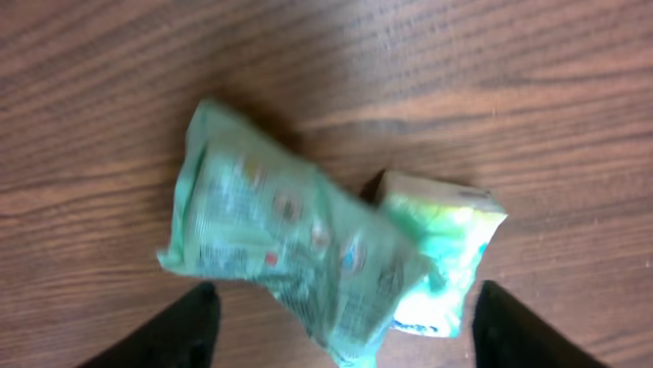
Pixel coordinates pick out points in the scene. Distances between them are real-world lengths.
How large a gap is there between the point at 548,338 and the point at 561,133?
12.2cm

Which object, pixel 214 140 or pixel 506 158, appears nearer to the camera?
pixel 214 140

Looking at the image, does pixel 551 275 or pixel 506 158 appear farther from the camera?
pixel 551 275

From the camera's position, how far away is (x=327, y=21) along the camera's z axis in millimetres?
136

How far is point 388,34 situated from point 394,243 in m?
0.086

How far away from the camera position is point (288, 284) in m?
0.137

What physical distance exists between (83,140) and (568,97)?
22.3 cm

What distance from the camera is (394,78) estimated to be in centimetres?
14.5

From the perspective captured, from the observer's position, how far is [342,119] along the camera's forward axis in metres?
0.150

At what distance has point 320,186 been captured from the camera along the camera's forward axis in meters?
0.135

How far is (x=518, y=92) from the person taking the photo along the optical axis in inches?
5.82

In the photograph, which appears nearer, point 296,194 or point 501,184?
point 296,194

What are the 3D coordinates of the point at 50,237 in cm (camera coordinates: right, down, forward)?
(-14.3, 2.7, 16.9)

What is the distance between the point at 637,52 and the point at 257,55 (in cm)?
16.4

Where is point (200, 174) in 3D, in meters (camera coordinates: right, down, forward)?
(-0.048, -0.004, 0.124)

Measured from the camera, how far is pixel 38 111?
147 millimetres

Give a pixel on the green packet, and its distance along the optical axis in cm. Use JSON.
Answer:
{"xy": [275, 235], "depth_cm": 13.0}

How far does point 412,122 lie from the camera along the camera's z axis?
15.2cm
